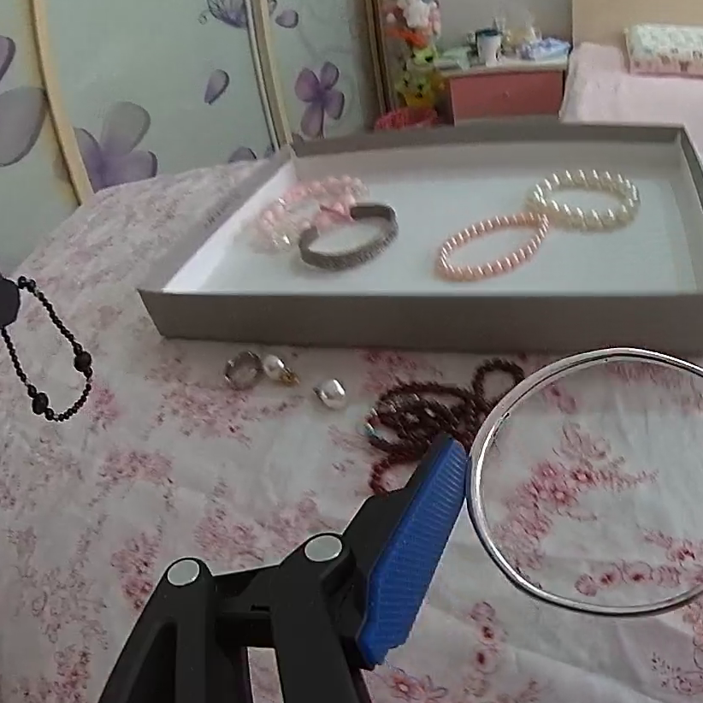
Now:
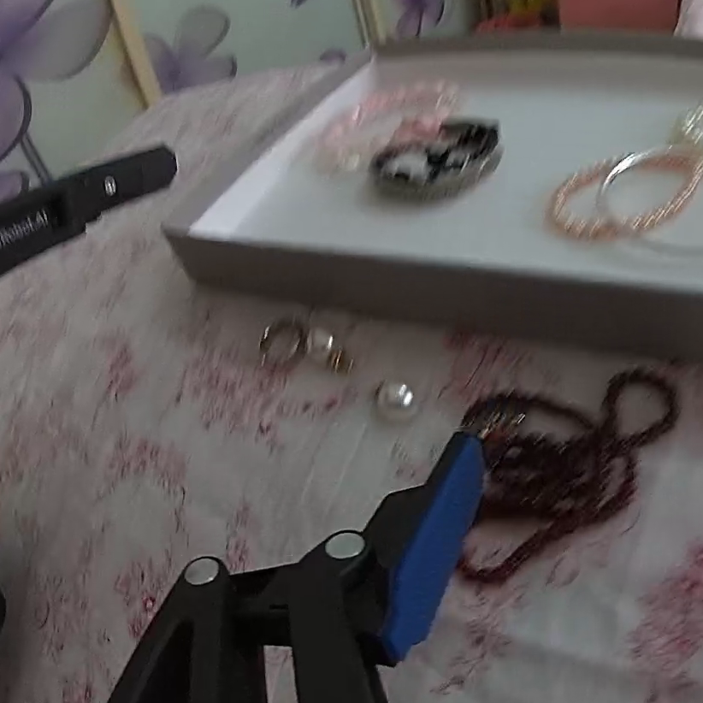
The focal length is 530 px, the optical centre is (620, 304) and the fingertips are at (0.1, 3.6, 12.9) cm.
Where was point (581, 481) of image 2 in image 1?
[458, 431]
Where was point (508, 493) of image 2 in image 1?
[411, 446]
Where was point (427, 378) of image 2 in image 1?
[351, 380]
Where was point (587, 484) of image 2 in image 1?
[462, 432]
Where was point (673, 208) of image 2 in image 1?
[527, 253]
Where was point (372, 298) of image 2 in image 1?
[307, 335]
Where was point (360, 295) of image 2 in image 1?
[297, 334]
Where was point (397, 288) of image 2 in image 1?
[326, 318]
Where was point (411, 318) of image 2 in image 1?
[336, 346]
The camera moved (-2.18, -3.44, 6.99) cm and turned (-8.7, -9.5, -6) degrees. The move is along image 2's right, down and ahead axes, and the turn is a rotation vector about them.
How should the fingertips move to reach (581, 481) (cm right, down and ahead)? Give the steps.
In image 1: (458, 431)
Lens distortion: small
Corrected for the turn = (458, 431) rotated by (8.7, 9.5, 6) degrees = (545, 333)
Disparity in y = 333 − 481 = -148 px
Pixels from centre = 333 − 304 = 29 px
Depth = (focal length × move down − pixels from centre × move ahead) / disparity = (530 × (-3.44) − 29 × 6.99) / (-148) = (-1823.2 − 202.71) / (-148) = -2025.91 / (-148) = 13.7 cm
Right of the camera ≈ -1.0 cm
Down from the camera ≈ 4.8 cm
From the fingertips = (right, down, depth) − fingertips = (-1.0, 4.8, 13.7) − (0.1, 3.6, 12.9) = (-1.1, 1.2, 0.8) cm
If I closed now, would that point be between the fingertips? maybe
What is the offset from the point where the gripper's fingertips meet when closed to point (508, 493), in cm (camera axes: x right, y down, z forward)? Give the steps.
In image 1: (411, 446)
Lens distortion: significant, but it mostly cancels in the depth
Corrected for the turn = (411, 446) rotated by (8.7, 9.5, 6) degrees = (503, 341)
Disparity in y = 341 − 493 = -152 px
Pixels from centre = 341 − 304 = 37 px
Depth = (focal length × move down − pixels from centre × move ahead) / disparity = (530 × (-3.44) − 37 × 6.99) / (-152) = (-1823.2 − 258.63) / (-152) = -2081.83 / (-152) = 13.7 cm
Right of the camera ≈ -3.1 cm
Down from the camera ≈ 5.2 cm
From the fingertips = (right, down, depth) − fingertips = (-3.1, 5.2, 13.7) − (0.1, 3.6, 12.9) = (-3.2, 1.6, 0.8) cm
If I closed now, would that point be between the fingertips? maybe
